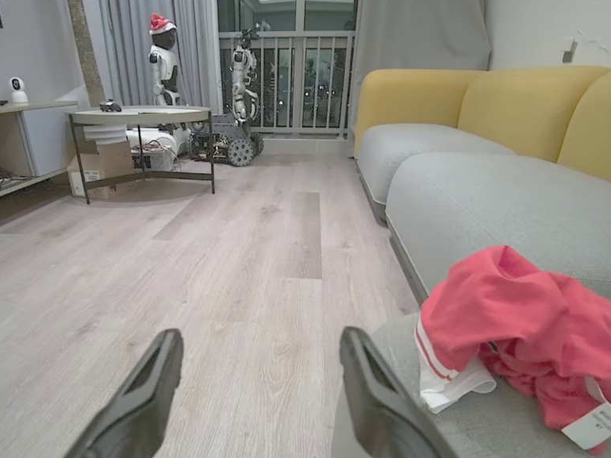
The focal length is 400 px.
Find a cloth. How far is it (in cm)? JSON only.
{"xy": [510, 313], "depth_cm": 30.4}
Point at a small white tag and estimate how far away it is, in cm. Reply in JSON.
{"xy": [602, 421], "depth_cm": 28.5}
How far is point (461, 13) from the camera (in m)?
2.94
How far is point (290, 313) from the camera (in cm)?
119.5
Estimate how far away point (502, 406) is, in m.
0.34
